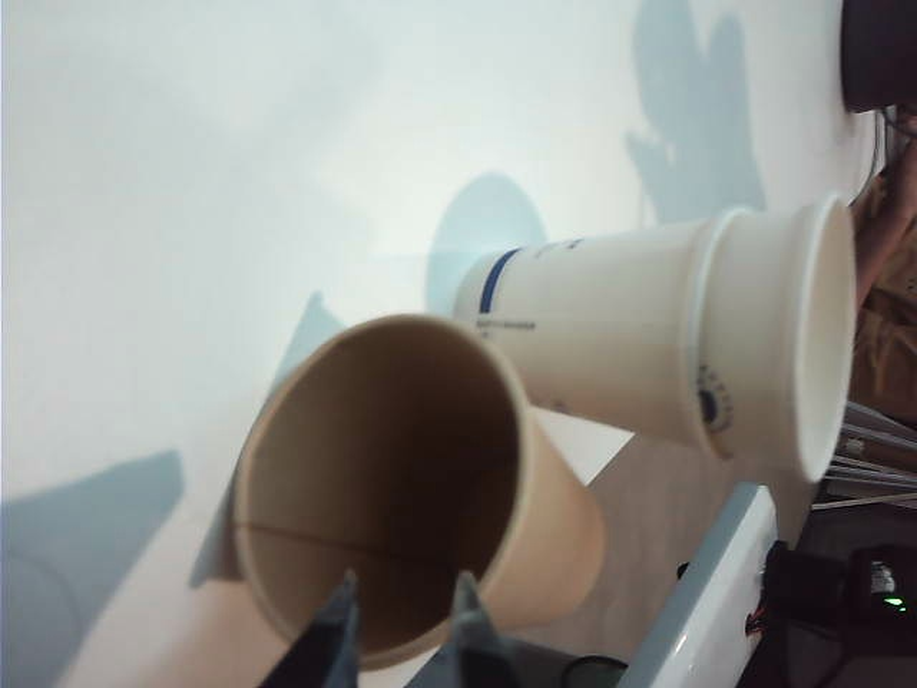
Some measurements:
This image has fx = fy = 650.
Q1. Where is the white cups at pixel <675, 337> left-right relative to the gripper fingers, and how far? Answer in centimetres. Number only. Count right as positive.
A1. 6.1

Q2. Given the gripper's current pointing direction, how far ahead of the fingertips is the white cups at pixel <675, 337>? Answer in centimetres. Number only.
A2. 8.2

